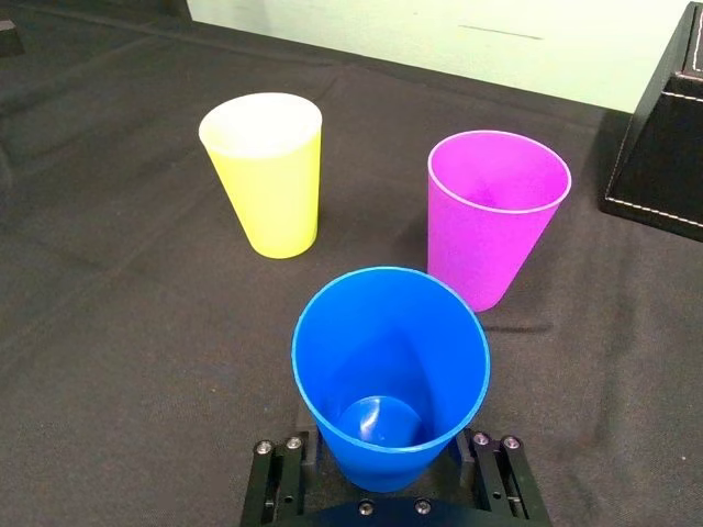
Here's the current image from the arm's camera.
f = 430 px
distance from the blue cup located at (390, 373) to the yellow-green cup located at (267, 171) is roughly 112 millimetres
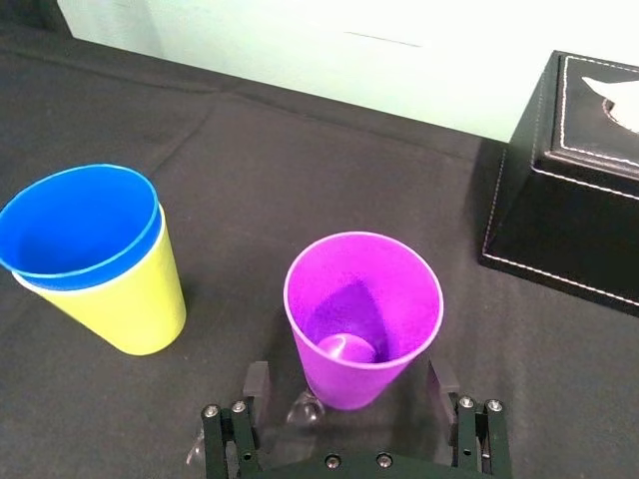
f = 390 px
distance from the purple plastic cup located at (361, 312) to the spot at pixel (15, 60) is roughly 474 millimetres
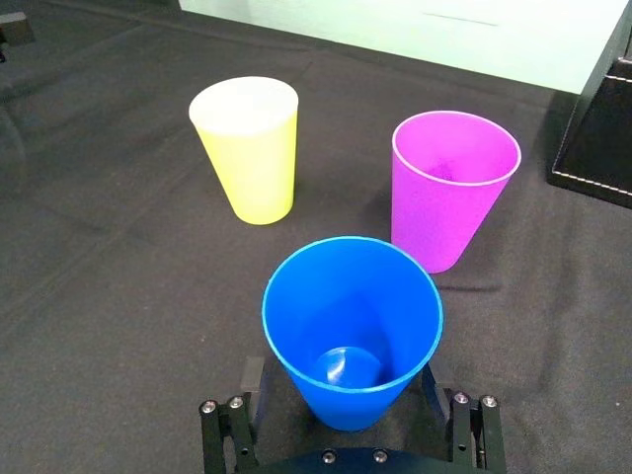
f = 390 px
distance from the purple cup located at (449, 197) to the yellow-green cup located at (252, 148) is roughly 108 millimetres
